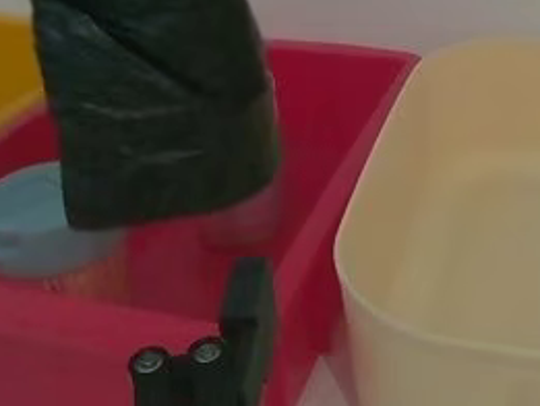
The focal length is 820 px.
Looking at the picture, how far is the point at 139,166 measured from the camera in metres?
0.273

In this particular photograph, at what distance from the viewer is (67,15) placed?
0.251m

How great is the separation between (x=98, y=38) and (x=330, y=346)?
6.94 inches

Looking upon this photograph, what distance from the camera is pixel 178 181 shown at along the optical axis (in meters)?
0.277

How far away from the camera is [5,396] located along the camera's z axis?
34.1 cm

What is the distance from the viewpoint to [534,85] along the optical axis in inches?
17.92

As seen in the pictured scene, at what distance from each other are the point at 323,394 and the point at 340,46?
210 millimetres

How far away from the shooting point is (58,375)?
31.9 centimetres

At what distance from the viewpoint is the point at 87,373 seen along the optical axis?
311mm

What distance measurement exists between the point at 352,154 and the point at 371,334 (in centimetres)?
11.5

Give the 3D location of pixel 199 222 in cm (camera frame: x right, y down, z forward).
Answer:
(-3.4, 0.9, 43.2)

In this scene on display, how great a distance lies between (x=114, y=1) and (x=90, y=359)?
5.03 inches

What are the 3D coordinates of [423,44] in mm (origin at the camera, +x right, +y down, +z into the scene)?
(102, -106, 534)

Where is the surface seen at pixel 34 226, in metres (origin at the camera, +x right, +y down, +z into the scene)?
(-0.083, 0.007, 0.313)

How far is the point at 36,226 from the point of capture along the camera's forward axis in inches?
12.31

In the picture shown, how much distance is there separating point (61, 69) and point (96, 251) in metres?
0.089

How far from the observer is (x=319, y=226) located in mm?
319
